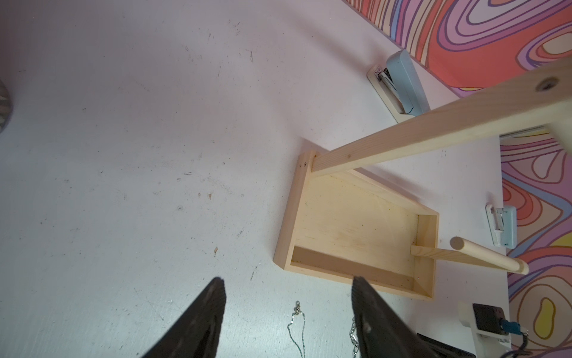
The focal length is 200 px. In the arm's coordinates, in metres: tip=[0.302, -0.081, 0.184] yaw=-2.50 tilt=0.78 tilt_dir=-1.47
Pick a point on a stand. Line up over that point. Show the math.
Stand: at (349, 223)
Where the gripper would land: (223, 243)
Error right in the image ≈ 0.201 m
Error up in the image ≈ 0.017 m
Image right, in the arm's axes = (cos(yaw), sin(yaw)) = (cos(-2.50), sin(-2.50)) = (-0.801, -0.598)
Image up, in the arm's axes = (-sin(yaw), cos(yaw)) = (0.598, -0.801)
Move = error right × image right + error up × image up = 0.201 × (-0.801, -0.598) + 0.017 × (0.598, -0.801) = (-0.151, -0.134) m
Goal = tip + move = (0.302, -0.081) + (-0.151, -0.134) = (0.151, -0.215) m
Length of the move = √((-0.151)² + (-0.134)²) = 0.202 m
Lined up already (within 0.02 m)? 0.202 ≥ 0.02, so no
